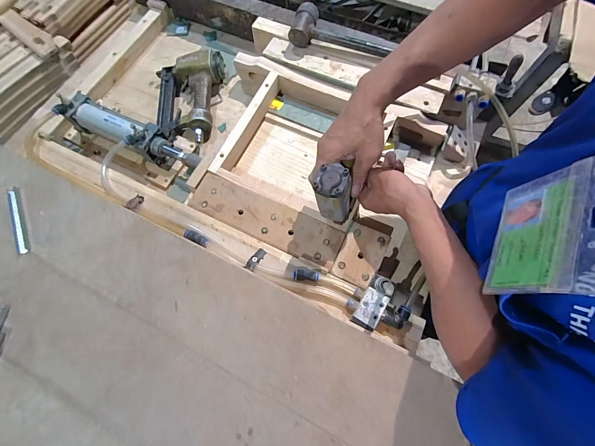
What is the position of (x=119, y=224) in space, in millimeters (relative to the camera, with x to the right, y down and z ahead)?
(-260, 3, 415)

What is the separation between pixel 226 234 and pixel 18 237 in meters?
0.298

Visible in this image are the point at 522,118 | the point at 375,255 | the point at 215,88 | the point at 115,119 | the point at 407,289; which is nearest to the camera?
the point at 375,255

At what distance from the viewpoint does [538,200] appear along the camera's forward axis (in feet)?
0.737

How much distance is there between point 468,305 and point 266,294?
0.799 ft

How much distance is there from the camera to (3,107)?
3.322ft

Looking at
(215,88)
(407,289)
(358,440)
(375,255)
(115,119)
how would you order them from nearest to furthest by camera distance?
1. (358,440)
2. (375,255)
3. (407,289)
4. (115,119)
5. (215,88)

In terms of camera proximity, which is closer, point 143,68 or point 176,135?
point 176,135

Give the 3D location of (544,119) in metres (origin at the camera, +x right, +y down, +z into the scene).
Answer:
(1.413, -0.594, 1.619)

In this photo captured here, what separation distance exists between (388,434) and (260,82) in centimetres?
70.2

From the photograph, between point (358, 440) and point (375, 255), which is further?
point (375, 255)

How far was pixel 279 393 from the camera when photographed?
0.338m

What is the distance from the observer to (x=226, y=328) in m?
0.364

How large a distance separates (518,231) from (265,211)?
1.215 ft

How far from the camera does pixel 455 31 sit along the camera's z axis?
0.330 meters

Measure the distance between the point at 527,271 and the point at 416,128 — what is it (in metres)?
0.447

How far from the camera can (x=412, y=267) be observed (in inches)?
20.88

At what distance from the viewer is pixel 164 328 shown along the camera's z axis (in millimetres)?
368

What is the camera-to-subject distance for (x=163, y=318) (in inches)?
14.64

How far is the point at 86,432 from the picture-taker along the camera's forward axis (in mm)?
327

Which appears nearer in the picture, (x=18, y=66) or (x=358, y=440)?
(x=358, y=440)

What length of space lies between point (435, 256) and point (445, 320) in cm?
7.6

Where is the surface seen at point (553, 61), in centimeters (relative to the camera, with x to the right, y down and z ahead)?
(73.7, -46.7, 81.6)
